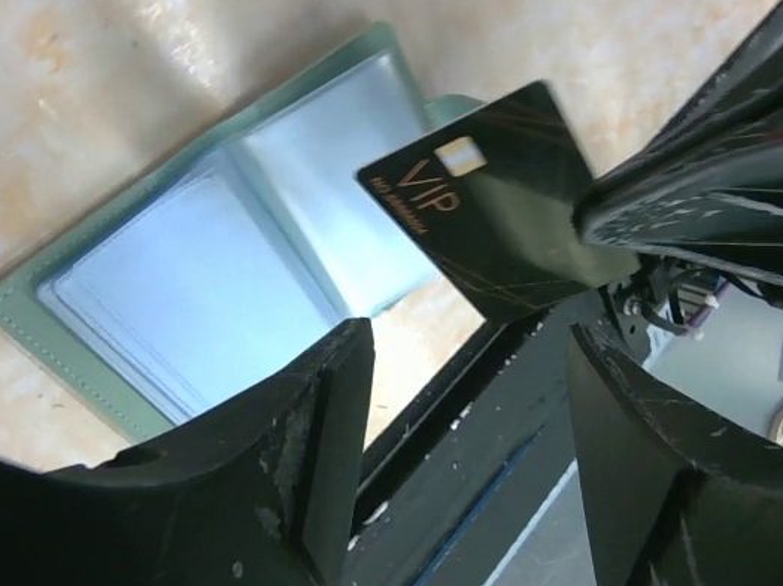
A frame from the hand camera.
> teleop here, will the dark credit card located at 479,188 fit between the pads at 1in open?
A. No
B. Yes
A
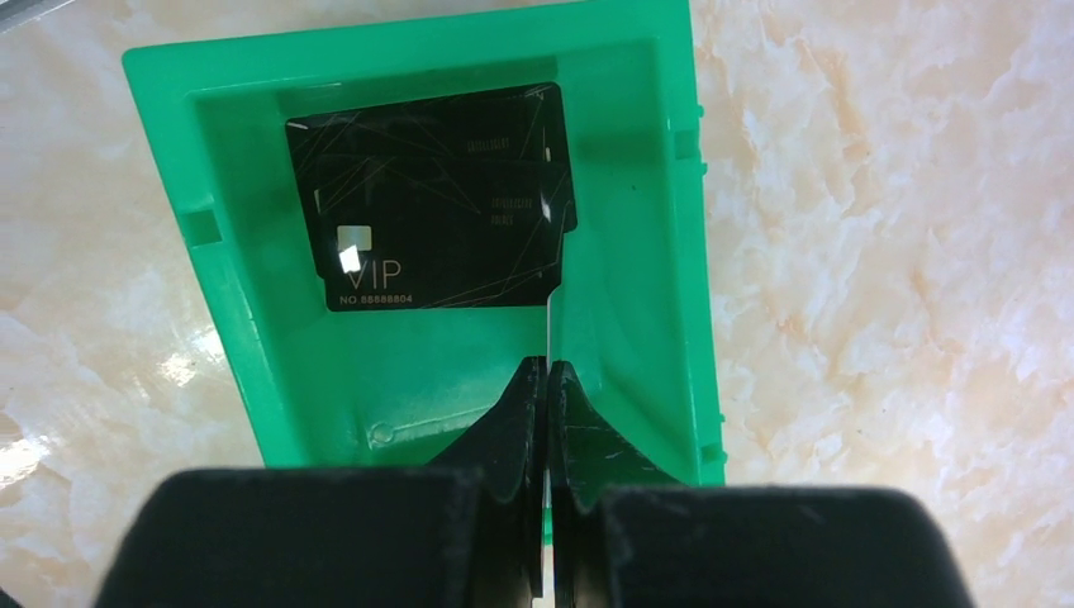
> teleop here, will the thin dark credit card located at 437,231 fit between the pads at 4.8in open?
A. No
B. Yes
B
